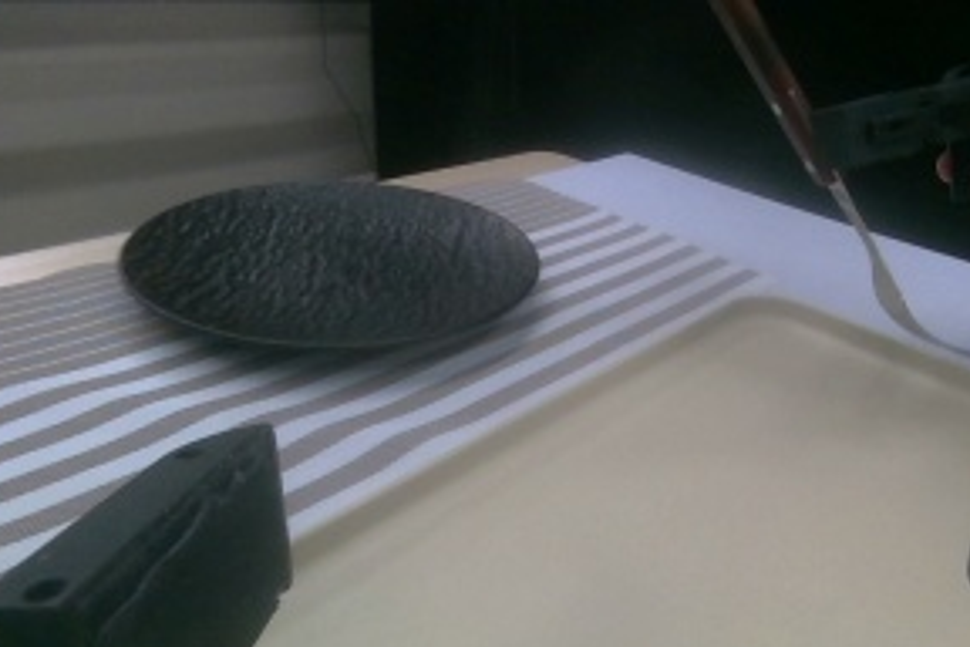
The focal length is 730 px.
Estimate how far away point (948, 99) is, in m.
0.270
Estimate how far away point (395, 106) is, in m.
1.673
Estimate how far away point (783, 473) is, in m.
0.299
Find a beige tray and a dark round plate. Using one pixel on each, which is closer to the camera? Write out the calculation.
Beige tray: at (651, 614), depth ≈ 23.1 cm
Dark round plate: at (338, 264), depth ≈ 40.1 cm
Comparison: 23.1 < 40.1
Closer: beige tray
